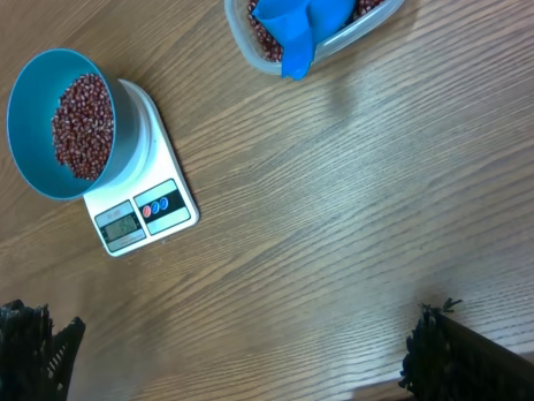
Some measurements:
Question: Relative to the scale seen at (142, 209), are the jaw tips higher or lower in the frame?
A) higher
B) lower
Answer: B

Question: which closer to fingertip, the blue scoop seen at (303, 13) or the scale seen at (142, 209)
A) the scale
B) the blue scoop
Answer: B

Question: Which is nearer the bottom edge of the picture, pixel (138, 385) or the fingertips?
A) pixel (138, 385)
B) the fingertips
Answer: A

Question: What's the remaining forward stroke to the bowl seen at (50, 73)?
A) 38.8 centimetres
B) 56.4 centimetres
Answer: A

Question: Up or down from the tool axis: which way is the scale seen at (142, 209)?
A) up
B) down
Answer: B

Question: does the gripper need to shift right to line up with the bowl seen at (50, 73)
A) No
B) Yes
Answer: A

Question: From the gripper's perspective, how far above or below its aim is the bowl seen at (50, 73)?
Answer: Up: 1.6 centimetres

